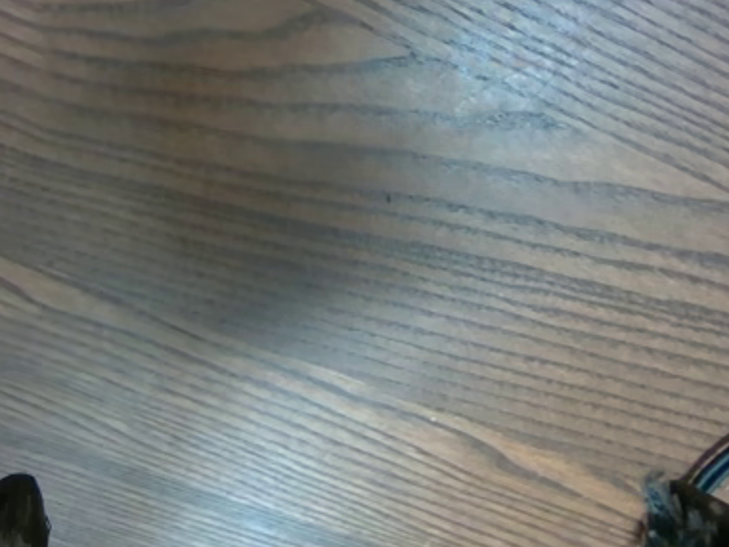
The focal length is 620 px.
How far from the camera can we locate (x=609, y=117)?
0.215m

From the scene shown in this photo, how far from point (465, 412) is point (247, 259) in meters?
0.106

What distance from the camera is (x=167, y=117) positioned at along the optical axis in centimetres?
20.9

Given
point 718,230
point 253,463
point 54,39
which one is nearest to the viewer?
point 54,39

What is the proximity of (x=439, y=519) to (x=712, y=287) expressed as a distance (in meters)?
0.145

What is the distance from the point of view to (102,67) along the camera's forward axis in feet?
0.666

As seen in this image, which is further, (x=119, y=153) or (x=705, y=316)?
(x=705, y=316)

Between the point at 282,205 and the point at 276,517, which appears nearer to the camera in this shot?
the point at 282,205

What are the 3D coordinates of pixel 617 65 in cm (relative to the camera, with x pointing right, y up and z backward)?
(8.4, 6.9, -21.0)

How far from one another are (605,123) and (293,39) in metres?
0.109

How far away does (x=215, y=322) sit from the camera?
233mm

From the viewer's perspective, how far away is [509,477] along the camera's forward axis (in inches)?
10.31

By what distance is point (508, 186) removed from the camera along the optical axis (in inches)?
8.72

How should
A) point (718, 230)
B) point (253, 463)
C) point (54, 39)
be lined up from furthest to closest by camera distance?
point (253, 463) → point (718, 230) → point (54, 39)

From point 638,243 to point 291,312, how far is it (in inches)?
5.14

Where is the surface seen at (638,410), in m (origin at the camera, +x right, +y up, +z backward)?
(0.111, -0.056, -0.254)

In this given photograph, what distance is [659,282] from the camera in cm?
23.6

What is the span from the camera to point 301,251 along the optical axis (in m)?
0.226

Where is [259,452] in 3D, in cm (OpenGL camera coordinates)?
(-4.3, -7.4, -25.3)

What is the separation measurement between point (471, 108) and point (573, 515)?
0.180 m

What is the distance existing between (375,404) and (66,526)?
146 mm

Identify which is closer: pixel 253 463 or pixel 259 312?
pixel 259 312

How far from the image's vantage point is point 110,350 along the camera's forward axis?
235 mm
